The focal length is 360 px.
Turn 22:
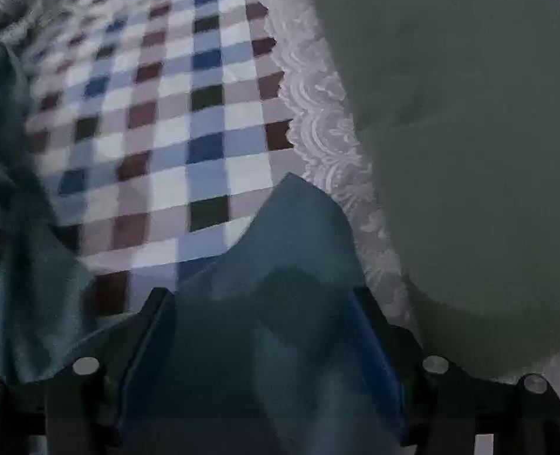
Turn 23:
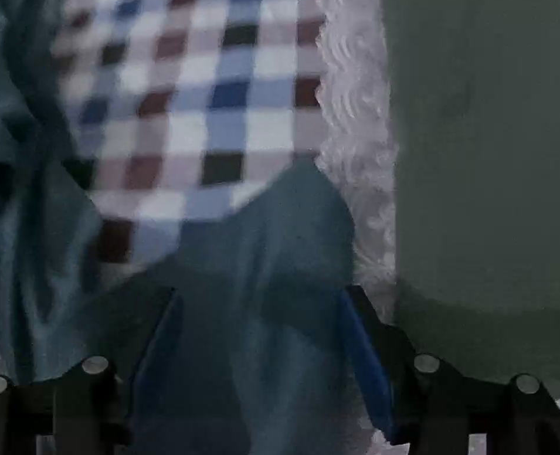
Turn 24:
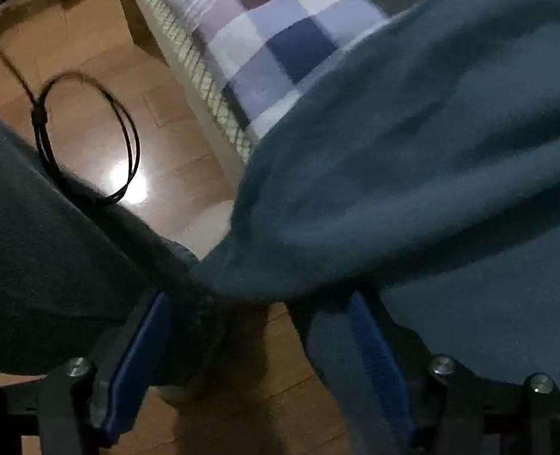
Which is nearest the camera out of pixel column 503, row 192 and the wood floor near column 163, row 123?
Pixel column 503, row 192
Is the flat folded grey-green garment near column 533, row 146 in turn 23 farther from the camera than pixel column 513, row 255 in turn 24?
Yep
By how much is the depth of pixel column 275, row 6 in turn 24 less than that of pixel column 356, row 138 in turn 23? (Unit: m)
0.039m
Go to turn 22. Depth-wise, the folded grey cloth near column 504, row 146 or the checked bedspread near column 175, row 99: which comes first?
The folded grey cloth
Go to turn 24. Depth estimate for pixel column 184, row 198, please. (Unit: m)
Around 0.646m
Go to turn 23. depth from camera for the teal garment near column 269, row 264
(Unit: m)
Around 0.159m
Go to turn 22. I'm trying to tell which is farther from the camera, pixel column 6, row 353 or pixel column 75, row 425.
Pixel column 6, row 353
